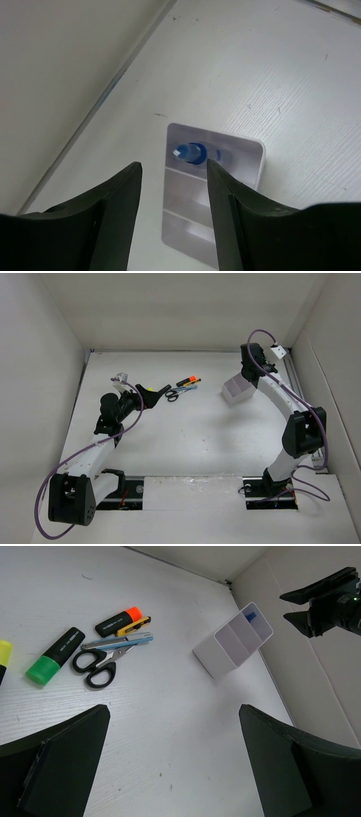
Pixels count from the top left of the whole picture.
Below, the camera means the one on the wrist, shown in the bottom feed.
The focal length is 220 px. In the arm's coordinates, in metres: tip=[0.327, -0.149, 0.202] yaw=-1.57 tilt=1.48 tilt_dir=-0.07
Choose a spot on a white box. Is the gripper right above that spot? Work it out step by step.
White box: at (226, 657)
Spot straight below the gripper: (80, 761)
Offset right in the picture ≈ 0.234 m
Offset up in the picture ≈ 0.247 m
Picture right, in the arm's axes = (cos(yaw), sin(yaw)) = (cos(-1.57), sin(-1.57)) = (0.001, -1.000)
Picture up, in the arm's axes = (-sin(yaw), cos(yaw)) = (1.000, 0.001)
Move = offset right × picture right + offset up × picture up = 0.234 × (0.001, -1.000) + 0.247 × (1.000, 0.001) = (0.247, -0.234) m
Target = tip + move = (0.327, -0.149) + (0.247, -0.234) = (0.574, -0.383) m
Length of the move = √(0.247² + (-0.234)²) = 0.340 m
Lined up (within 0.02 m)? 0.340 ≥ 0.02, so no
